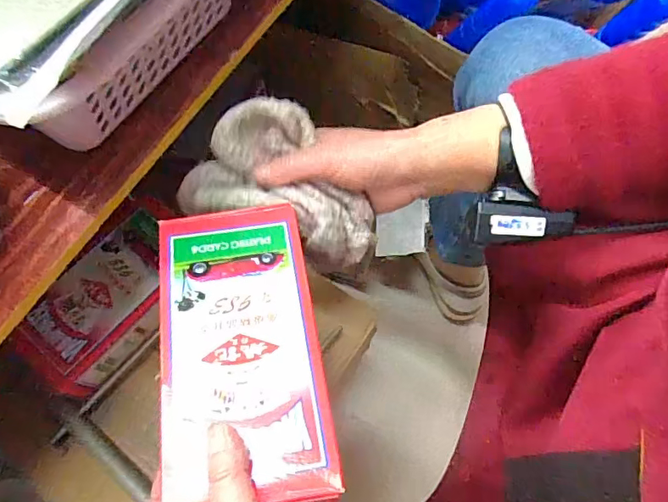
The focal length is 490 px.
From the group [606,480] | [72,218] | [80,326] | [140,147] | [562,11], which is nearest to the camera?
[606,480]

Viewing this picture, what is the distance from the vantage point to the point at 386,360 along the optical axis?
78.0 centimetres

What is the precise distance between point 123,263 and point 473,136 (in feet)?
1.15

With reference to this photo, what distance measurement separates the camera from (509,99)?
332mm

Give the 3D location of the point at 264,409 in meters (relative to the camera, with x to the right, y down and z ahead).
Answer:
(-0.038, 0.087, 0.270)

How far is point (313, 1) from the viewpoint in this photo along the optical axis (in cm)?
58.1

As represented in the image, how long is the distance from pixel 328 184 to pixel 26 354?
0.32 meters

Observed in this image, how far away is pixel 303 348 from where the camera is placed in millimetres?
287

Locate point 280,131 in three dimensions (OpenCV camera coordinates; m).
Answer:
(-0.039, -0.086, 0.352)

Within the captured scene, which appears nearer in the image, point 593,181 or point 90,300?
point 593,181

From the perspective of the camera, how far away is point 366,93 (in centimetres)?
67.2

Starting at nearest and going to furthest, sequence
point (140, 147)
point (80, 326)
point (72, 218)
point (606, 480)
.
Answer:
1. point (606, 480)
2. point (72, 218)
3. point (140, 147)
4. point (80, 326)

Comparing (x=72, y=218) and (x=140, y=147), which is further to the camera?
(x=140, y=147)

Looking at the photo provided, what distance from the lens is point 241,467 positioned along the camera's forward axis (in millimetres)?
245

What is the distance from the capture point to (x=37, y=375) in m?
0.45

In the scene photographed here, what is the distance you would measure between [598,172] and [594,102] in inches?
1.77

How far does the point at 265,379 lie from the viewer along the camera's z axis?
27.9 centimetres

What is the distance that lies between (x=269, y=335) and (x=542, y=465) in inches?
7.86

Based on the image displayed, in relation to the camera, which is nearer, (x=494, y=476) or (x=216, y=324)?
(x=216, y=324)

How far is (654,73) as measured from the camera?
298 millimetres

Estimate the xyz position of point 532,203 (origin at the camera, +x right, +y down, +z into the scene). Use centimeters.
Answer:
(13.8, -3.3, 34.0)

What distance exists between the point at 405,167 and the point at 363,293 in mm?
472

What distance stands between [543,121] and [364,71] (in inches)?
14.29
